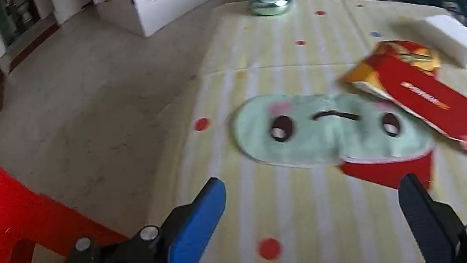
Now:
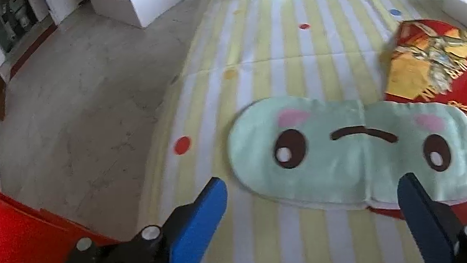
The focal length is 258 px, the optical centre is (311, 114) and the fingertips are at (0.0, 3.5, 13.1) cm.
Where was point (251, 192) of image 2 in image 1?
[254, 160]
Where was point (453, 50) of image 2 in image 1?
[420, 64]
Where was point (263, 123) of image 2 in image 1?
[261, 112]
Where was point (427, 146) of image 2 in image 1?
[383, 121]
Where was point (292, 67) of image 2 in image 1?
[289, 73]
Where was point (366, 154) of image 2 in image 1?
[338, 129]
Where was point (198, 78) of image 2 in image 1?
[214, 77]
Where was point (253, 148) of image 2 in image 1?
[254, 129]
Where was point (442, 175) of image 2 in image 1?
[396, 140]
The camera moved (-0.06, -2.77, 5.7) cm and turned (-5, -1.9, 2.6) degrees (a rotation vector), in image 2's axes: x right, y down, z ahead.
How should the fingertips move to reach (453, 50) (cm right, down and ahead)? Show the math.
In image 1: (420, 64)
Lens distortion: too large to triangulate
Depth ~ 21.2 cm
Right of the camera ~ 13.4 cm
Down from the camera ~ -6.1 cm
Offset = (right, down, depth) - fingertips = (13.4, -6.1, 21.2) - (0.0, 3.5, 13.1) = (13.4, -9.6, 8.1) cm
Between the fingers? no
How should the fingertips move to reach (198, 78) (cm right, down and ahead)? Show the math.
In image 1: (214, 77)
Lens distortion: too large to triangulate
Depth ~ 20.6 cm
Right of the camera ~ -9.7 cm
Down from the camera ~ -3.1 cm
Offset = (right, down, depth) - fingertips = (-9.7, -3.1, 20.6) - (0.0, 3.5, 13.1) = (-9.7, -6.6, 7.5) cm
Between the fingers? no
